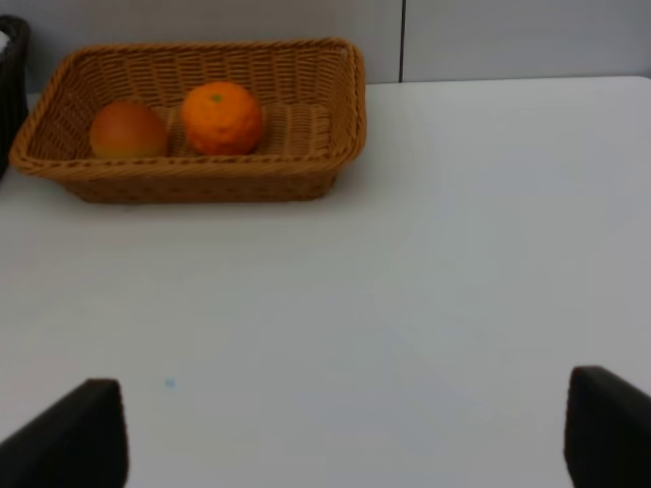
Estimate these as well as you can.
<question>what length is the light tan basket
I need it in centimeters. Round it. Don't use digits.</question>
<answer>thirty centimetres</answer>
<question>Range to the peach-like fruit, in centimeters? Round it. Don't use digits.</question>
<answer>fifty-five centimetres</answer>
